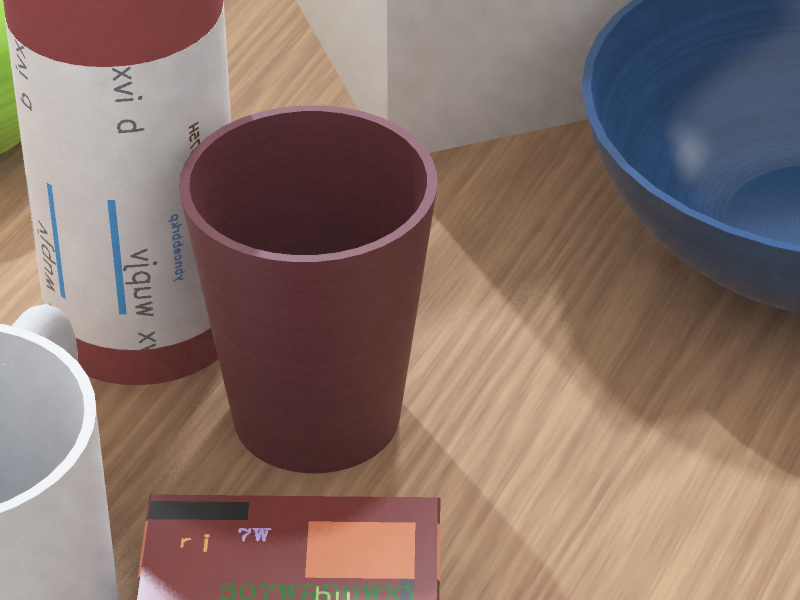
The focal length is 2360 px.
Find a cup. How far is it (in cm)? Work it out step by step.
Pixel: (311, 313)
Edges: (290, 107), (372, 457)
Size in the image = √((372 - 290)² + (457 - 107)²) = 359 px
True size ≈ 11.0 cm
Distance = focal length × true size / size in the image = 2360 × 11.0 / 359 = 72.3 cm
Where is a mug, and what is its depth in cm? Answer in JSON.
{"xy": [33, 442], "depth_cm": 66.9}
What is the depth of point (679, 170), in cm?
81.8
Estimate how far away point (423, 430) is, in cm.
73.5
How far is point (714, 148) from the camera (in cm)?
83.0
